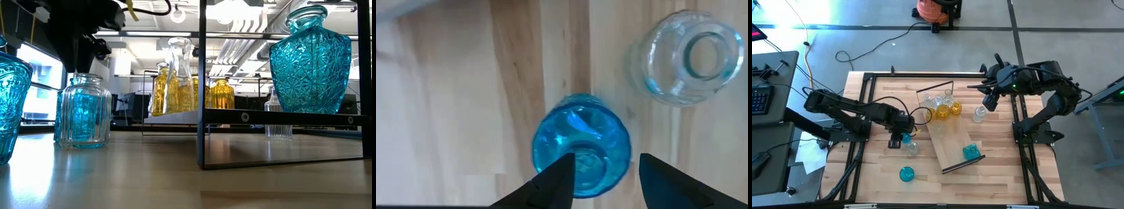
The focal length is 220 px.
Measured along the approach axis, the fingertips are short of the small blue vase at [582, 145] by 1.7 cm.
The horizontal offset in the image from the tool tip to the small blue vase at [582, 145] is 1.5 cm to the left.
